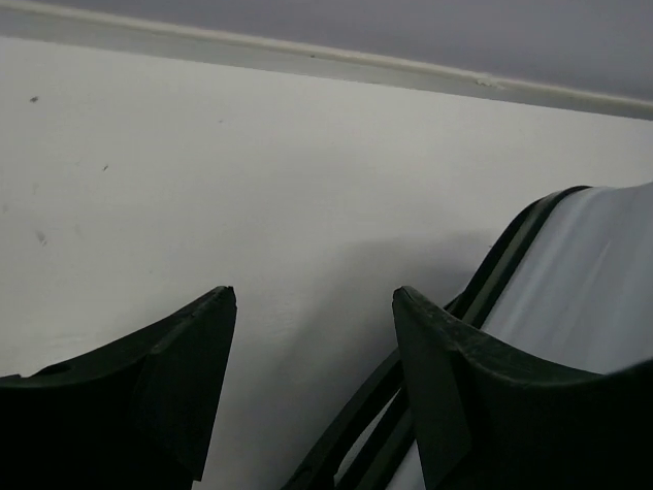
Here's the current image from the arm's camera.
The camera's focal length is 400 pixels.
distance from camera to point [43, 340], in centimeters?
22.7
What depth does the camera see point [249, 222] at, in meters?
0.293
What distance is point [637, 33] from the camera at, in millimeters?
412
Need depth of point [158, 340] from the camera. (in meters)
0.091
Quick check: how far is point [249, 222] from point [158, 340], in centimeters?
20.6
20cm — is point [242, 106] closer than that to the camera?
Nope.
